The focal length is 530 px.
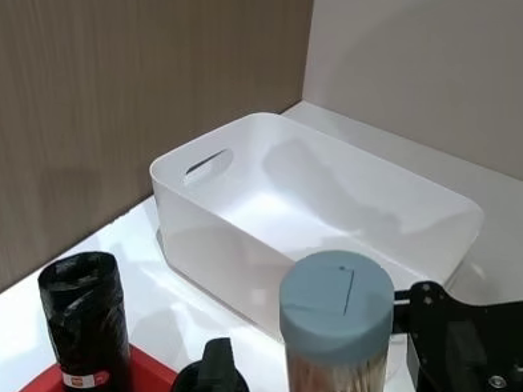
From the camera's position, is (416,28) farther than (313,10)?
No

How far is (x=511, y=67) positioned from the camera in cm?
68.1

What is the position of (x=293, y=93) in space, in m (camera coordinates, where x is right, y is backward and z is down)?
(0.054, -0.877, -0.173)

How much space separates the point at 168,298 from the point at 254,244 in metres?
0.139

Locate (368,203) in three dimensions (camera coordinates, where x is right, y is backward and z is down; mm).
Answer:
(121, -590, 8)

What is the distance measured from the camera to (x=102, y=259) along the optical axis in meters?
0.353

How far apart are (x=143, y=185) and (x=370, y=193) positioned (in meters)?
0.271

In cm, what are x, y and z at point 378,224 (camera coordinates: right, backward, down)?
(13.4, -59.3, 3.3)

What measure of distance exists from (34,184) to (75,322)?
0.229 meters

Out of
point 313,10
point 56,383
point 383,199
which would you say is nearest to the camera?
point 56,383

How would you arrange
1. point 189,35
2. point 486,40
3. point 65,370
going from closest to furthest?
point 65,370 → point 189,35 → point 486,40

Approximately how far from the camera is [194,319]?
20.49 inches

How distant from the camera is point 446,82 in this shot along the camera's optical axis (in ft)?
2.443

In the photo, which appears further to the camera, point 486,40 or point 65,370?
point 486,40

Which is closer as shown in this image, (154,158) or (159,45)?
(159,45)

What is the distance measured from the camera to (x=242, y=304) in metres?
0.509

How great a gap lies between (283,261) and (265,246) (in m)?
0.021

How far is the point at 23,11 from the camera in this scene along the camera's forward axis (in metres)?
0.437

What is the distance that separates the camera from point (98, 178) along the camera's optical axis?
58.2cm

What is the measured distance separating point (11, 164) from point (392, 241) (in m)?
0.391

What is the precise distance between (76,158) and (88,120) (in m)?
0.039

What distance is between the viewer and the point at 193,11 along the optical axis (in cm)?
59.9

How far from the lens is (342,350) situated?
0.736ft
